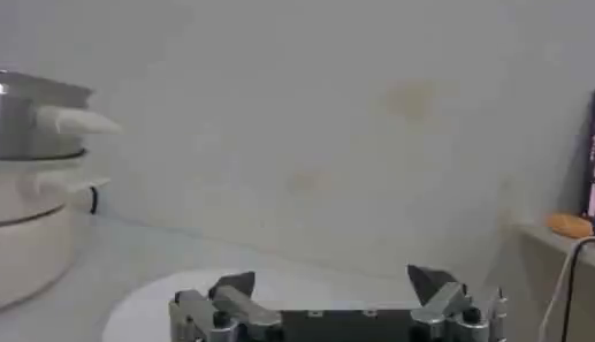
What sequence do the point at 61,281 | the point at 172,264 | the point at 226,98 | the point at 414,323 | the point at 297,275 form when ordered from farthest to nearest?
1. the point at 226,98
2. the point at 297,275
3. the point at 172,264
4. the point at 61,281
5. the point at 414,323

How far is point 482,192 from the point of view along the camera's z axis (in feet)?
2.105

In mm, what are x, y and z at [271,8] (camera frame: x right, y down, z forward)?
(-43, -271, 640)

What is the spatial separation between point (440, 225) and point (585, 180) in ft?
0.811

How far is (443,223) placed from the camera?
0.652 meters

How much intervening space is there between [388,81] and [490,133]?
7.81 inches

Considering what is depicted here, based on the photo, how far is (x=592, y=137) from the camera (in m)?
0.602

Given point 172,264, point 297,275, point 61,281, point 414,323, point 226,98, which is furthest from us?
point 226,98

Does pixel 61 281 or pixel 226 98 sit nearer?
pixel 61 281

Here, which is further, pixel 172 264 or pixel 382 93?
pixel 382 93

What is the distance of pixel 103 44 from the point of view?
665mm

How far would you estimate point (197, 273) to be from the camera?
468 mm

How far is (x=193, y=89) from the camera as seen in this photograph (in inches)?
26.11

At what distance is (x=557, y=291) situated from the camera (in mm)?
468

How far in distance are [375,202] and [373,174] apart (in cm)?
4.9

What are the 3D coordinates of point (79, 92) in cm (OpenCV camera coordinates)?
(-21.8, -7.8, 38.9)

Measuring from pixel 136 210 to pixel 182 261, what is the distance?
18.8 cm

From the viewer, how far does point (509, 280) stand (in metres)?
0.649

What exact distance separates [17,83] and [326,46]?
44.5cm

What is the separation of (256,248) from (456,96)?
43.9 centimetres

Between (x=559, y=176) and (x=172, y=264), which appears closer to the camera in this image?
(x=172, y=264)

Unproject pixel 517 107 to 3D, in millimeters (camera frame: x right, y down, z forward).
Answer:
(376, -108, 624)

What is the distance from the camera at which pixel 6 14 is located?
671mm
